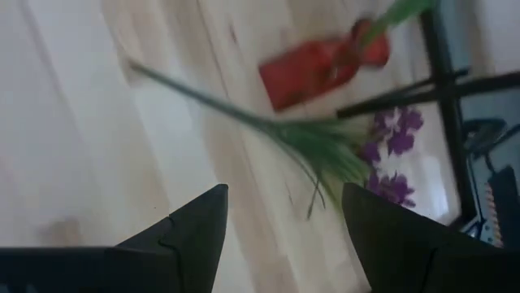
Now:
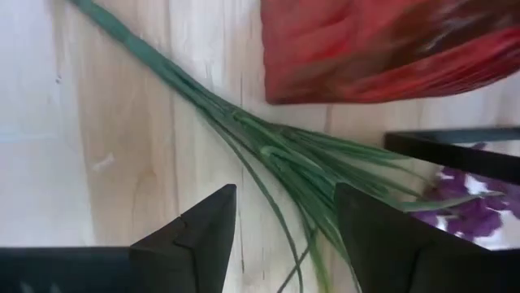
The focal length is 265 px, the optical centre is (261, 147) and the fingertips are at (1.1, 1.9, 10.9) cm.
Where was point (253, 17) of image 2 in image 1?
[257, 73]
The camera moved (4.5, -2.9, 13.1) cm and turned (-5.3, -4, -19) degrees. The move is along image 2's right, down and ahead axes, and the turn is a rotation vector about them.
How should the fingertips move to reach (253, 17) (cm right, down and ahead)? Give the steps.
Match in image 1: (257, 73)
Lens distortion: small
Without the rotation = (257, 73) rotated by (5.3, 4, 19) degrees = (305, 52)
Parallax in x = 305 - 253 = 52 px
Pixels from centre = 305 - 261 = 44 px
Depth = (focal length × move right - pixels from centre × move ahead) / parallax = (265 × 4.5 - 44 × 13.1) / 52 = (1192.5 - 576.4) / 52 = 616.1 / 52 = 11.8 cm
Right of the camera = (x - centre x) × depth / focal length = (253 - 261) × 11.8 / 265 = -0.4 cm
Down from the camera = (y - centre y) × depth / focal length = (17 - 147) × 11.8 / 265 = -5.8 cm
Offset = (right, down, depth) - fingertips = (-0.4, -5.8, 11.8) - (1.1, 1.9, 10.9) = (-1.5, -7.7, 0.9) cm
Would the fingertips close on that exact spot? no
